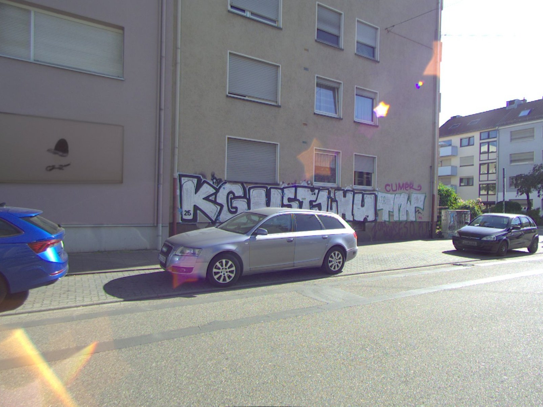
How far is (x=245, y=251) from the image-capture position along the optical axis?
664 cm

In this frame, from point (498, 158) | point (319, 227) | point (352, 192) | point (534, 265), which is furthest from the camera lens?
point (498, 158)

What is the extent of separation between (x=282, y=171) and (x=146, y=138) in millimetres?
4898

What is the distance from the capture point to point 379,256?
10174 millimetres

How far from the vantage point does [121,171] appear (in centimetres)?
947

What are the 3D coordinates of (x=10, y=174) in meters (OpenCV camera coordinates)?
(-6.46, -0.69, 8.18)

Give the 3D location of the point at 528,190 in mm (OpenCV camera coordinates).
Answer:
(31621, -1499, 41435)

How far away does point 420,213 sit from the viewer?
16612 millimetres

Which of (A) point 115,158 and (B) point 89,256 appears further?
(A) point 115,158

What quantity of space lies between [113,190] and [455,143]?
5169 cm

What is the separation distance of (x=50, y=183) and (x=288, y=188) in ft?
24.5

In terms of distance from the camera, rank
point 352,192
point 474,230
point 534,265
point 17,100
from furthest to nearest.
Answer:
point 352,192
point 474,230
point 534,265
point 17,100

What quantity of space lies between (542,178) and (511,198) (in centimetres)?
988

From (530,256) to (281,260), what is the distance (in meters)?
9.27

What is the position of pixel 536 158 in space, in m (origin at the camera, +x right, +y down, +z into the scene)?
(32.06, -5.22, 40.85)

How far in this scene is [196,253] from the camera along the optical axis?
20.3 ft

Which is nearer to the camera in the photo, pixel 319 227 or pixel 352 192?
pixel 319 227

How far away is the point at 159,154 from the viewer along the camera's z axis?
991cm

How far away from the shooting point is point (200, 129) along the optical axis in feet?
35.2

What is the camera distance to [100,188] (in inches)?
362

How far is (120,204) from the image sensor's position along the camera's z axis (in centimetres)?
949

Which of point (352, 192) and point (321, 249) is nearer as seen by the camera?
point (321, 249)

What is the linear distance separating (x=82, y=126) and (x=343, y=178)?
957cm
